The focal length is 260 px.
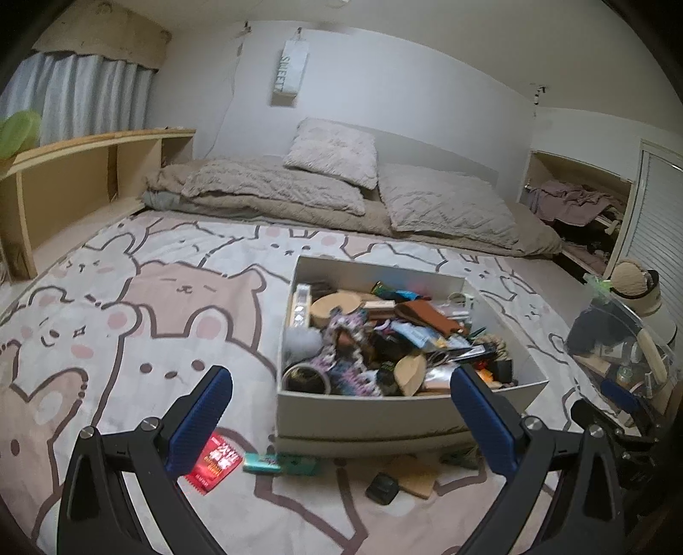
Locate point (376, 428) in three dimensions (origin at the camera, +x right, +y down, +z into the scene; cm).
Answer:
(3.4, 12.4, 21.4)

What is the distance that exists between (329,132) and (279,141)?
0.954ft

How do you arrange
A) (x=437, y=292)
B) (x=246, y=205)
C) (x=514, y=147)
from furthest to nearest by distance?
(x=514, y=147) → (x=246, y=205) → (x=437, y=292)

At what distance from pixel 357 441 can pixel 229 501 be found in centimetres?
14.3

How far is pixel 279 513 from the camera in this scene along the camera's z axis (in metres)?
0.176

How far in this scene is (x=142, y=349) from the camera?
0.990ft

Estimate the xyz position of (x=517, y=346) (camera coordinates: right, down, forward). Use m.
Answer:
(0.247, 0.074, 0.296)

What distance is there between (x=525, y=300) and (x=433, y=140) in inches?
38.25

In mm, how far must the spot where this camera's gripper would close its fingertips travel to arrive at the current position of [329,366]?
132

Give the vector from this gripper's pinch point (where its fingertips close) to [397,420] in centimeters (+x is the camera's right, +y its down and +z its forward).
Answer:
(5.3, 7.9, 8.0)

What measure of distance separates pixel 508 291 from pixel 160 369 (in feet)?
2.884

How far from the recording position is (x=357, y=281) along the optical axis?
0.429m

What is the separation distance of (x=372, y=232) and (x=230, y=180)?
0.538 metres

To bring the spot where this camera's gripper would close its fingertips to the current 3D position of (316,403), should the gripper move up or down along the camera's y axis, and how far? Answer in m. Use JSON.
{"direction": "down", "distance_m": 0.050}

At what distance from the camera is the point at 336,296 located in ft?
1.189

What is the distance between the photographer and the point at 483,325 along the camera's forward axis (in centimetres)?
37.6

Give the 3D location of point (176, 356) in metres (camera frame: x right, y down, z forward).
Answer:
(-0.232, 0.092, 0.315)

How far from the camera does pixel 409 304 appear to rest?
1.178 feet

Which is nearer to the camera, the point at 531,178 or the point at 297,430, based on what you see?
the point at 297,430

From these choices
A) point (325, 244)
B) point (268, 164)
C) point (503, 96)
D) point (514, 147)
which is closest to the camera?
point (325, 244)

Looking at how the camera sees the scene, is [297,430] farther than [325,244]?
No

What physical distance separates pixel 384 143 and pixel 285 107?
52.4cm

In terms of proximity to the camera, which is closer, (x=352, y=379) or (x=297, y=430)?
(x=297, y=430)

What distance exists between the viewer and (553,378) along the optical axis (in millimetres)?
374

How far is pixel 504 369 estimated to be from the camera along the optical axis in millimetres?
265

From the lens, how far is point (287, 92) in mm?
897

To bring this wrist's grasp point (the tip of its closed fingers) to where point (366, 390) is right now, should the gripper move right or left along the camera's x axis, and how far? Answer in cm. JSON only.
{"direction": "right", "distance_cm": 2.6}
